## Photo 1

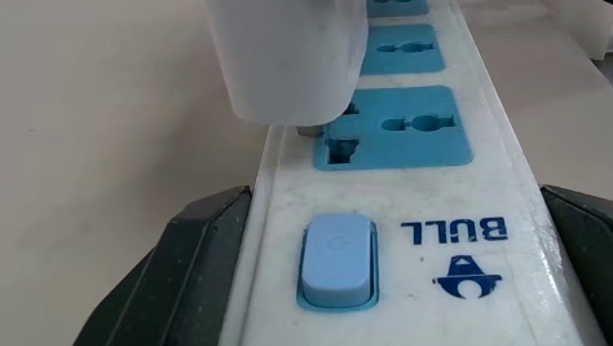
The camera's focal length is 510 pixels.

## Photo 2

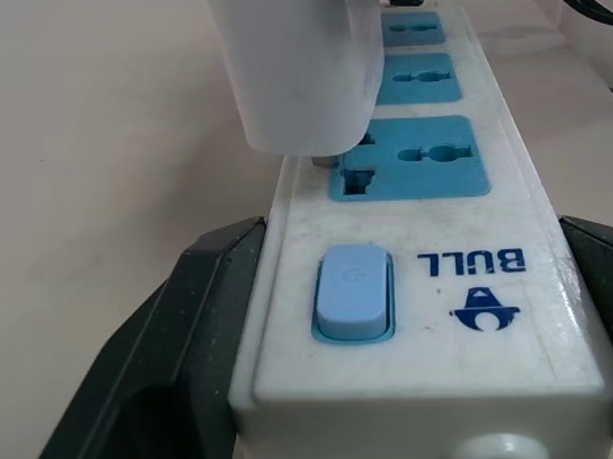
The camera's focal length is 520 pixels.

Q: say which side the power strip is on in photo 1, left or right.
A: right
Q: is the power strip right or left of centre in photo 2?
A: right
